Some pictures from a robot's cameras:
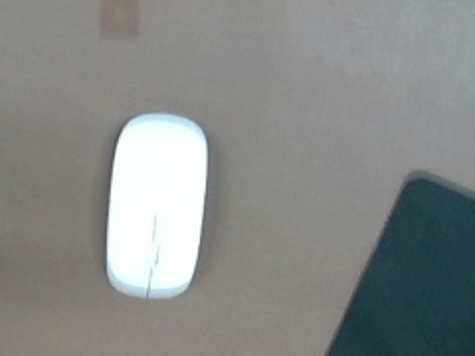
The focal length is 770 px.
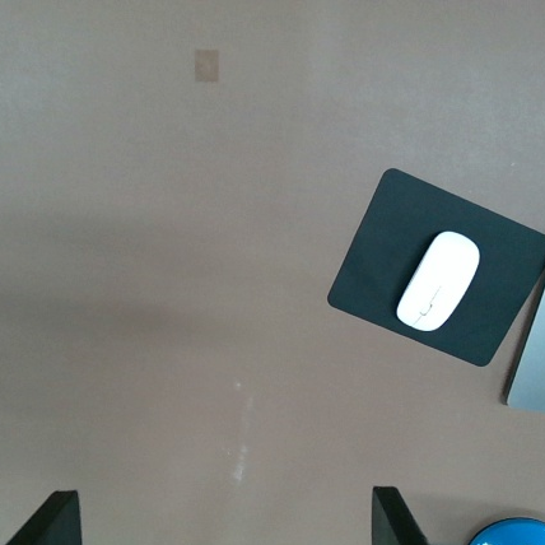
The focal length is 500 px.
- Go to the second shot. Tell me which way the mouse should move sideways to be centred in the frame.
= left
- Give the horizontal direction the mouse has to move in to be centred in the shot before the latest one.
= right
